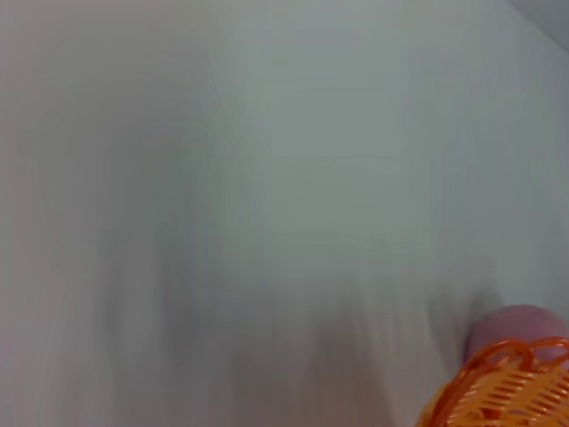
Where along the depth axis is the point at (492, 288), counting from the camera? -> 39.3 centimetres
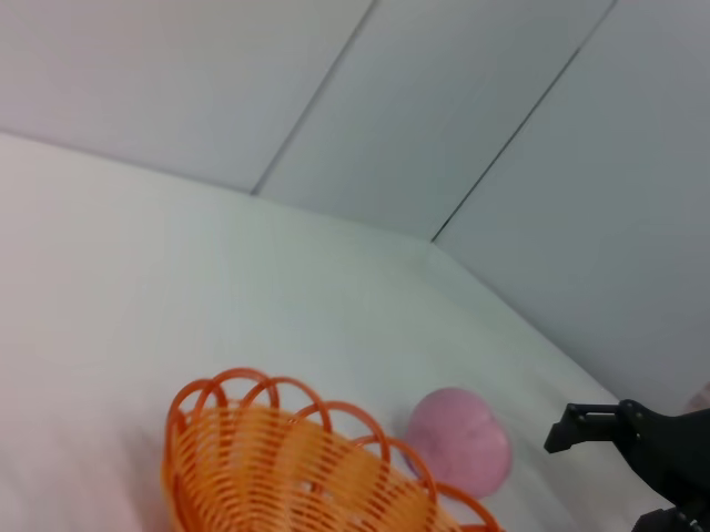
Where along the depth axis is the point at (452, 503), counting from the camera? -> 37.4 centimetres
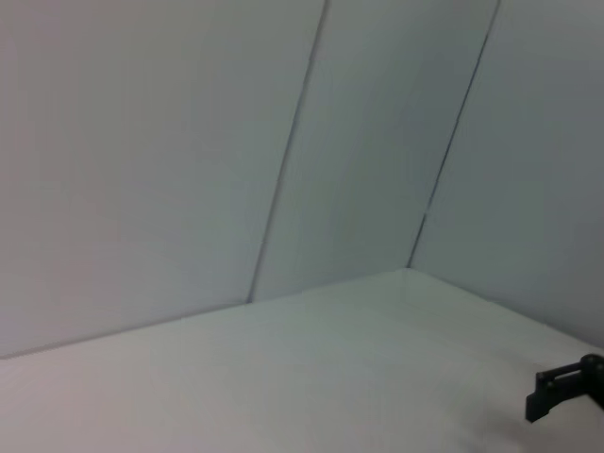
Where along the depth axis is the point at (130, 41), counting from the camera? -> 40.3 centimetres
